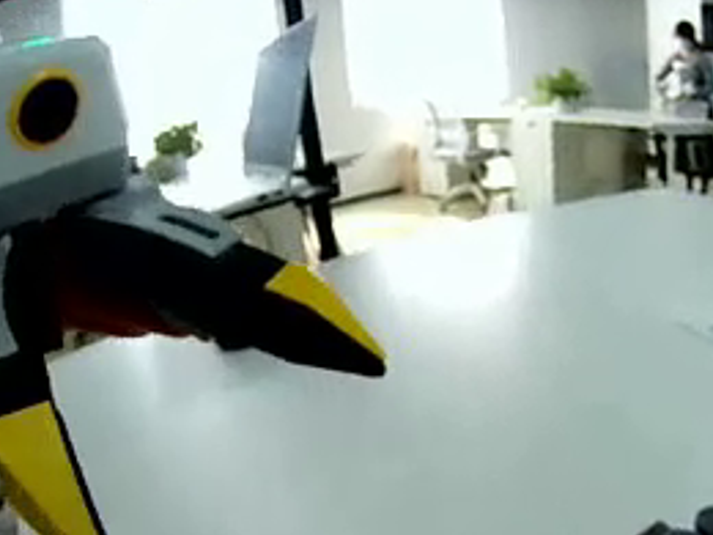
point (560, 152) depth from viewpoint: 3856 mm
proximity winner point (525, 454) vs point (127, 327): point (127, 327)
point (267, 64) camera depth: 1002 mm
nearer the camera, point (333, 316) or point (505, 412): point (333, 316)
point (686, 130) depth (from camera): 3392 mm
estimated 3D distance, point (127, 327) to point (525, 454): 248 mm
